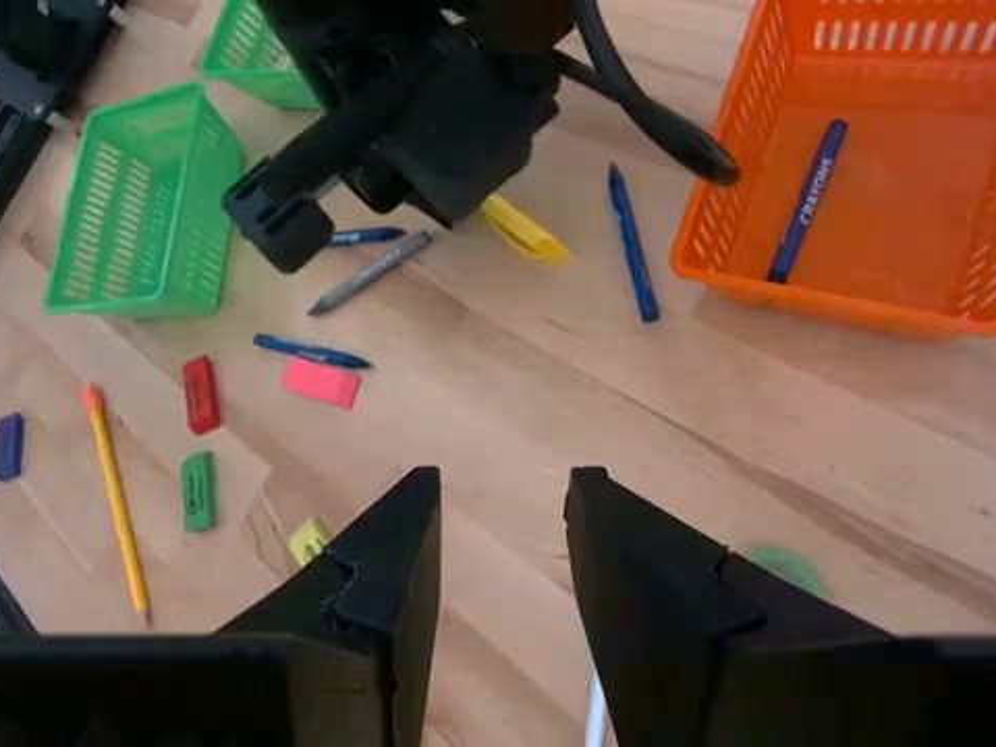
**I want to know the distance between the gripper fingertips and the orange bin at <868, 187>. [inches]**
10.8 inches

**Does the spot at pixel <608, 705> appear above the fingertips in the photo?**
No

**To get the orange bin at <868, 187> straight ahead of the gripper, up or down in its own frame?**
Up

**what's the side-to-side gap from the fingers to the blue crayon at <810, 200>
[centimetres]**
Right 15.0 centimetres

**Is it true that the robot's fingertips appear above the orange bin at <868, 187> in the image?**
No

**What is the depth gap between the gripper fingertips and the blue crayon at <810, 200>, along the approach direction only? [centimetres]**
21.1 centimetres

